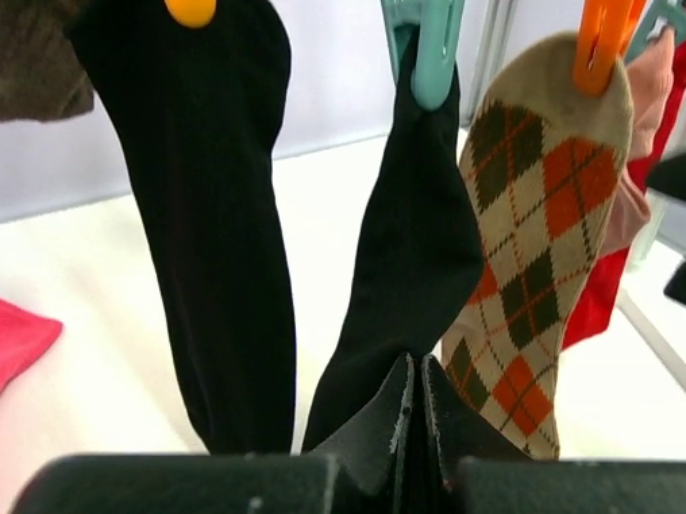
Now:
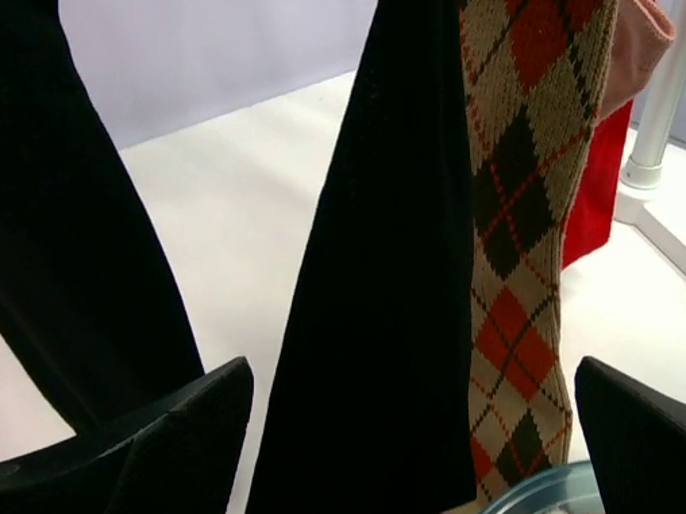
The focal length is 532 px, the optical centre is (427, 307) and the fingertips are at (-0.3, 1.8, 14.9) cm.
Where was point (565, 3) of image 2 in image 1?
[581, 197]
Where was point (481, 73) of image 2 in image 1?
[522, 222]
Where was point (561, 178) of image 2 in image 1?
[568, 293]
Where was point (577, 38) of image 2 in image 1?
[586, 217]
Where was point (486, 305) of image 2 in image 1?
[503, 366]
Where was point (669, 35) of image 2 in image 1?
[646, 217]
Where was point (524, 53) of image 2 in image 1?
[553, 217]
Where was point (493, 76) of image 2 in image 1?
[531, 225]
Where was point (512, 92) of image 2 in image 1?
[542, 238]
